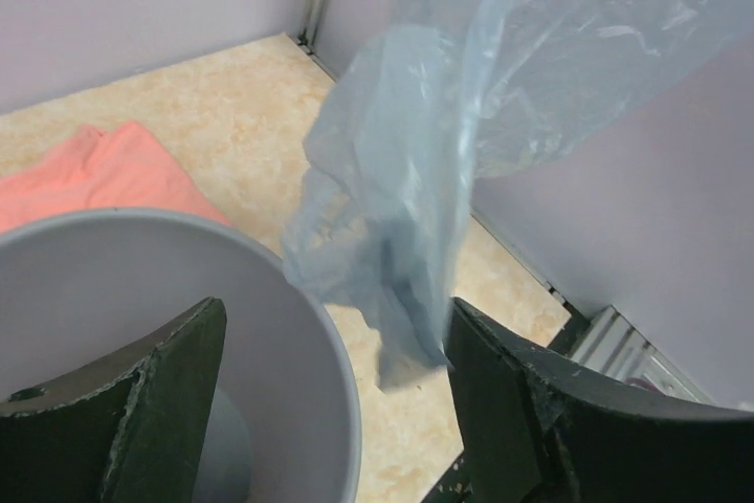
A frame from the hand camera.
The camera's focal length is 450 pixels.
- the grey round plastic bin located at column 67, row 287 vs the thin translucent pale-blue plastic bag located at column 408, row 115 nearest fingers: the thin translucent pale-blue plastic bag
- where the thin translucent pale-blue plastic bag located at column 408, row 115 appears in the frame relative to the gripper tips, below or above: above
